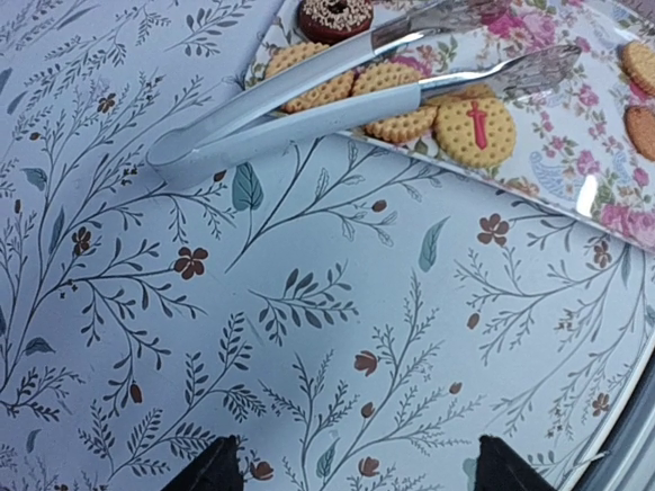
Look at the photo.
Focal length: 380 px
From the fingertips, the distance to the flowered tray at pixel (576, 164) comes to eight inches.
